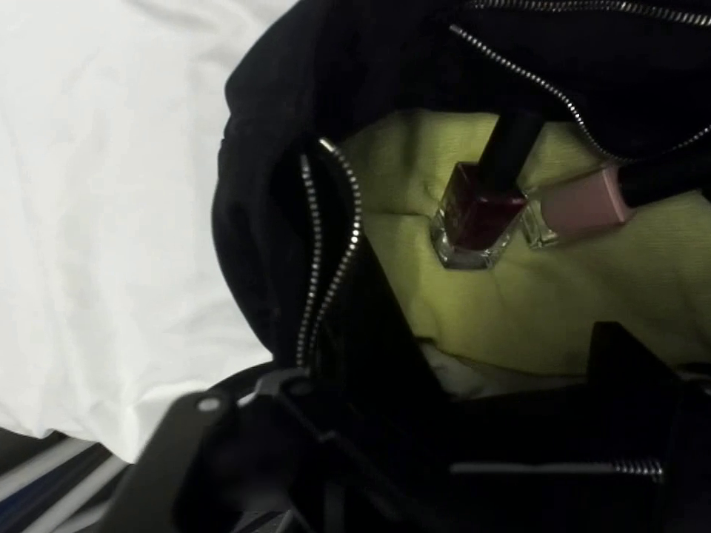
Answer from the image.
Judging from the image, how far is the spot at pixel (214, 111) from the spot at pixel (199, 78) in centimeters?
Approximately 2.0 cm.
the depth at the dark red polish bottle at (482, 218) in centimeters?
Depth: 24.0 cm.
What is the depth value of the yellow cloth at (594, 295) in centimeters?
About 25.5 cm.
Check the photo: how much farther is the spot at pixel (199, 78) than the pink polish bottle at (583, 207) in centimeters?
Looks like 8.1 cm.
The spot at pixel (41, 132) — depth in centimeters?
It's about 35.3 cm away.
